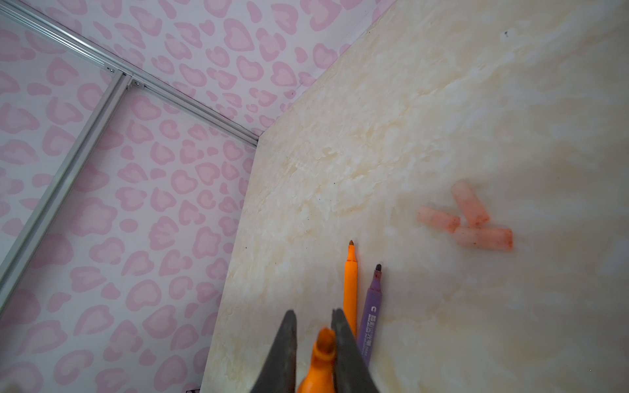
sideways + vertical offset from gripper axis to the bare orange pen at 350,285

The gripper should go 2 in to the right and 5 in down.

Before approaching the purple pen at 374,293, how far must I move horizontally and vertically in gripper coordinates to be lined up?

In the gripper's frame, pointing the fingers straight at the purple pen at 374,293 calls for a shift of 3 in to the right and 4 in down.

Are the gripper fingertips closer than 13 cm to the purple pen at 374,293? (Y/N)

N.

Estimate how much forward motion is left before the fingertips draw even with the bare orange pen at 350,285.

The bare orange pen at 350,285: 5 in.

